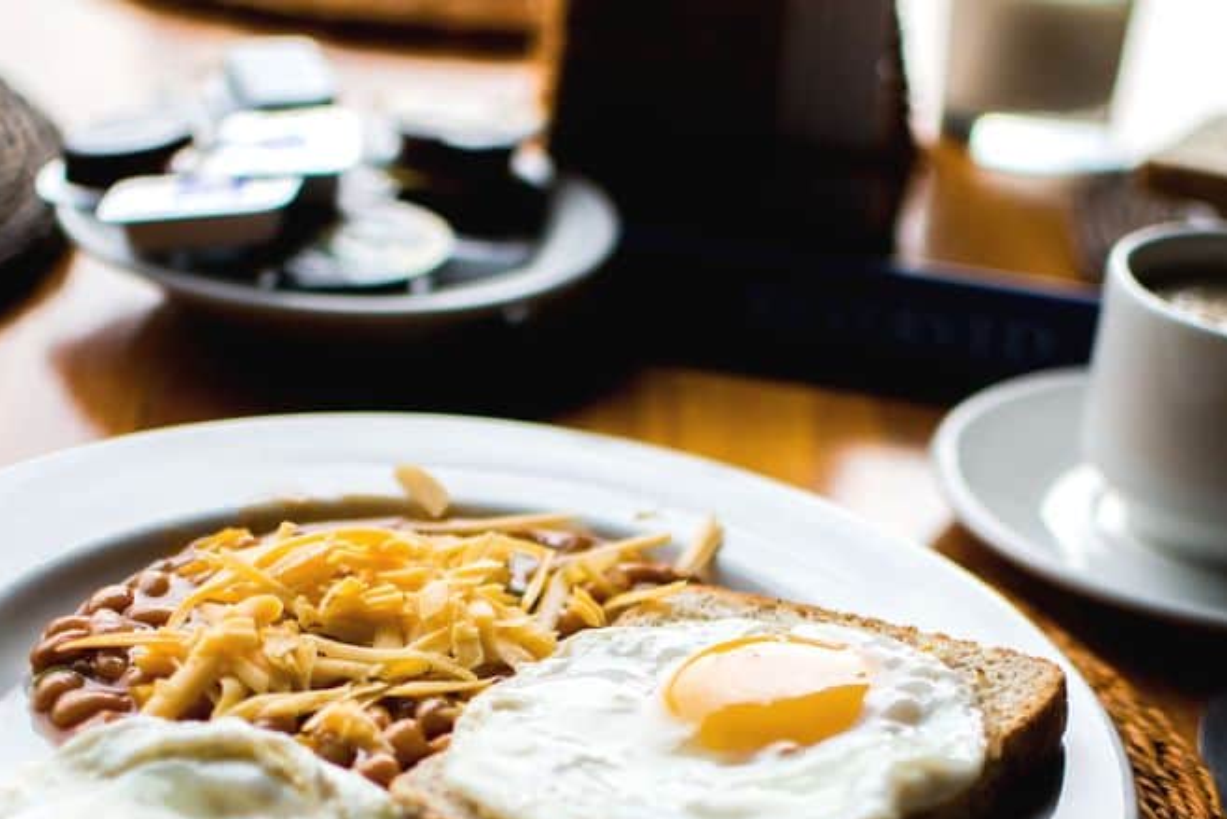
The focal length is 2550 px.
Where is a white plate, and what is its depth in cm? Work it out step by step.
Pixel: (420, 310)
Opposite edges: (84, 249), (605, 260)
Size in the image = sqrt((605 - 84)^2 + (260 - 249)^2) = 521 px
Physical size ≈ 14.0 cm
Distance = focal length * physical size / size in the image = 2550 * 14.0 / 521 = 68.5 cm
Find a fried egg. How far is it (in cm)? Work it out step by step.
Pixel: (715, 749)
Opposite edges: (442, 771), (979, 726)
Size in the image = sqrt((979 - 442)^2 + (771 - 726)^2) = 539 px
Physical size ≈ 10.5 cm
Distance = focal length * physical size / size in the image = 2550 * 10.5 / 539 = 49.7 cm
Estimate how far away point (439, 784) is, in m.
0.492
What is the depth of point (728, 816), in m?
0.474
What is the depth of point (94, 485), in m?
0.585
